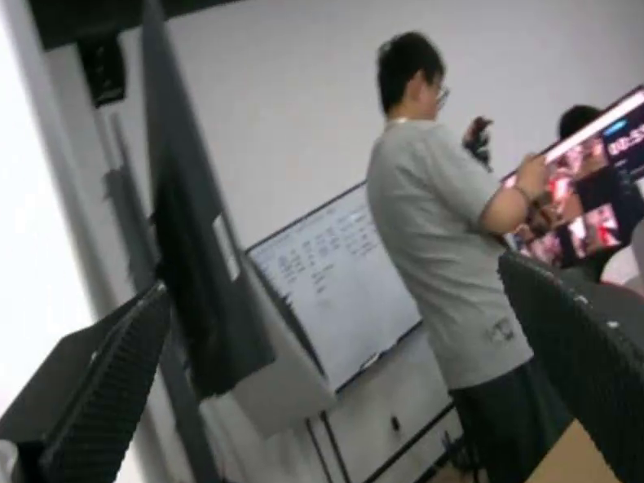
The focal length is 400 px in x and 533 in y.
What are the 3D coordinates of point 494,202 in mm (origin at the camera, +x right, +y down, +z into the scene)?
(449, -77, 1059)

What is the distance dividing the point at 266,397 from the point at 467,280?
1049 mm

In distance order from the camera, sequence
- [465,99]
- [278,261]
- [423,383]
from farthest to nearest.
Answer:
[465,99], [423,383], [278,261]

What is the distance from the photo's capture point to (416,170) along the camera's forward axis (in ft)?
3.820

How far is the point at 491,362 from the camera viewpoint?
1103 mm

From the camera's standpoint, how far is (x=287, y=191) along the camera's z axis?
10.699ft

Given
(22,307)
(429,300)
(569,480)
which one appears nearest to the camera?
(22,307)

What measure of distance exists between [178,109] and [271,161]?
8.774 feet

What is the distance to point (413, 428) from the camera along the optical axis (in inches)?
126.51

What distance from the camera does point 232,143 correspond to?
10.530 ft

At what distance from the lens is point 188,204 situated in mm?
659

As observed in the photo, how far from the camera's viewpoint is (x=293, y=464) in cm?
286.1

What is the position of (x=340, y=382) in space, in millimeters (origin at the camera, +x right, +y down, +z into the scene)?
(124, 728, 2731)

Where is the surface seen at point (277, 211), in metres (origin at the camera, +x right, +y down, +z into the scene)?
(-0.359, -0.181, 3.176)

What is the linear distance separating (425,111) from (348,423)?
2.198 m

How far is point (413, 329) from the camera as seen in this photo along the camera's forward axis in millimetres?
3118

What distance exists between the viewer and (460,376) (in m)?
1.163

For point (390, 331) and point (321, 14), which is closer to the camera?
point (390, 331)

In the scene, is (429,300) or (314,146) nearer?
(429,300)

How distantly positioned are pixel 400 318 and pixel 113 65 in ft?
7.754

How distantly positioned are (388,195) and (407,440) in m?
2.375

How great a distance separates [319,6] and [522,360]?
10.951 ft

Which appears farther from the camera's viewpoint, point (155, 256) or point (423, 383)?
point (423, 383)
